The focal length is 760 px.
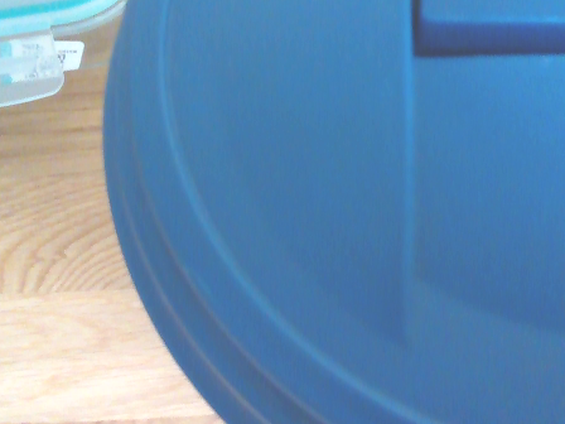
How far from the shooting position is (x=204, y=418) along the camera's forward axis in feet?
1.043

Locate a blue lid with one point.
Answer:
[440, 210]

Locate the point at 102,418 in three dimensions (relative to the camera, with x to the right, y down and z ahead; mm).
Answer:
(-73, 84, 319)

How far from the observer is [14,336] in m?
0.331

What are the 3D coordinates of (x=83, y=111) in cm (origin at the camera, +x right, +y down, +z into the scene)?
(-9.4, -4.8, 36.6)

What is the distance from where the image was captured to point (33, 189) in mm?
354

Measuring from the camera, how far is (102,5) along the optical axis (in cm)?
32.6

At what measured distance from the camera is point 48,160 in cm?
35.9

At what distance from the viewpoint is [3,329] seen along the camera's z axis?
332 mm

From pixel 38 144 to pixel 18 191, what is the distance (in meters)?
0.024

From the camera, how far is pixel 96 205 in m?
0.351

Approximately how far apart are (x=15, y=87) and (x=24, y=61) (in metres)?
0.012

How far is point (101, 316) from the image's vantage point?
33.4cm

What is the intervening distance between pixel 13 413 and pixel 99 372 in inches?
1.43
